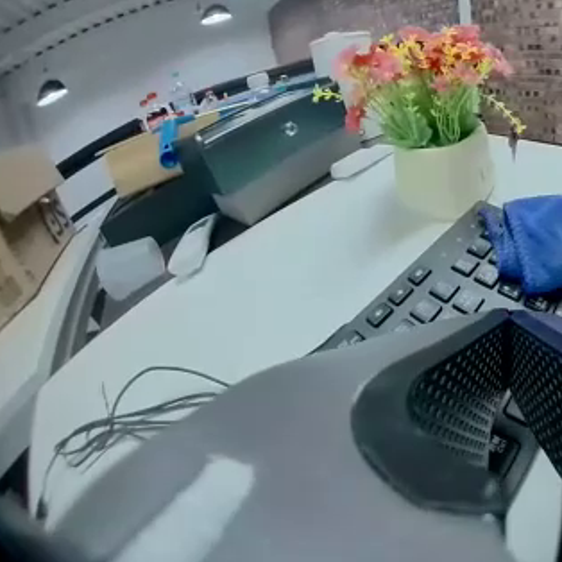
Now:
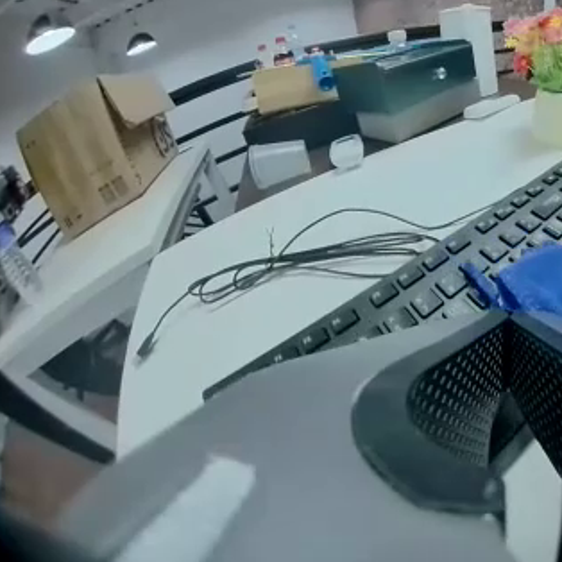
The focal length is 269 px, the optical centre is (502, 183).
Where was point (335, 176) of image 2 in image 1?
[178, 284]
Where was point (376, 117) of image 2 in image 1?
[219, 196]
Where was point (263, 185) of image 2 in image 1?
[121, 295]
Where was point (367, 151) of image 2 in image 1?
[215, 244]
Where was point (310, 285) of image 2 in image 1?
out of view
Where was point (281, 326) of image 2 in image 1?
out of view
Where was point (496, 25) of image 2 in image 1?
hidden
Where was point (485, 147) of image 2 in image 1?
[339, 229]
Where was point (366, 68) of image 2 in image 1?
[191, 143]
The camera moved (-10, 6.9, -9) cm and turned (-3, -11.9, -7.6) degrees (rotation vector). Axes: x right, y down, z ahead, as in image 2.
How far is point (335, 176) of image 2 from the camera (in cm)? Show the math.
In image 1: (178, 284)
Lens distortion: too large to triangulate
Depth ~ 34.7 cm
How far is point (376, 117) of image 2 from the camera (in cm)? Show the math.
In image 1: (219, 196)
Lens distortion: too large to triangulate
Depth ~ 43.2 cm
